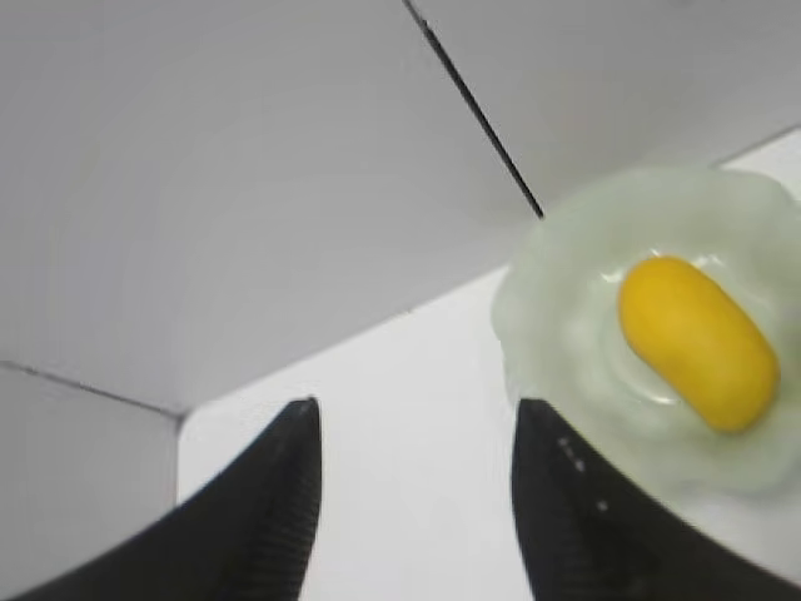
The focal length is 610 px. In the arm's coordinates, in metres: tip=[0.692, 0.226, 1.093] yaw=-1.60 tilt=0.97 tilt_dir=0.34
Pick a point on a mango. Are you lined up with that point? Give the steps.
Mango: pixel (682, 324)
Going straight down, the gripper lands at: (653, 573)
Error right in the picture ≈ 0.046 m
Error up in the picture ≈ 0.127 m
Picture right, in the arm's axes = (cos(yaw), sin(yaw)) = (cos(-1.60), sin(-1.60)) = (-0.029, -1.000)
Picture up, in the arm's axes = (-sin(yaw), cos(yaw)) = (1.000, -0.029)
Move = error right × picture right + error up × picture up = 0.046 × (-0.029, -1.000) + 0.127 × (1.000, -0.029) = (0.126, -0.050) m
New position = tip + move = (0.692, 0.226) + (0.126, -0.050) = (0.818, 0.176) m
Length of the move = √(0.126² + (-0.050)²) = 0.136 m
Lined up (within 0.02 m)? 0.136 ≥ 0.02, so no
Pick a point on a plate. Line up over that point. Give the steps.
Plate: pixel (730, 222)
Going straight down, the gripper lands at: (653, 573)
Error right in the picture ≈ 0.087 m
Error up in the picture ≈ 0.200 m
Picture right, in the arm's axes = (cos(yaw), sin(yaw)) = (cos(-1.60), sin(-1.60)) = (-0.029, -1.000)
Picture up, in the arm's axes = (-sin(yaw), cos(yaw)) = (1.000, -0.029)
Move = error right × picture right + error up × picture up = 0.087 × (-0.029, -1.000) + 0.200 × (1.000, -0.029) = (0.197, -0.093) m
New position = tip + move = (0.692, 0.226) + (0.197, -0.093) = (0.889, 0.133) m
Length of the move = √(0.197² + (-0.093)²) = 0.218 m
Already lined up (within 0.02 m)? 0.218 ≥ 0.02, so no
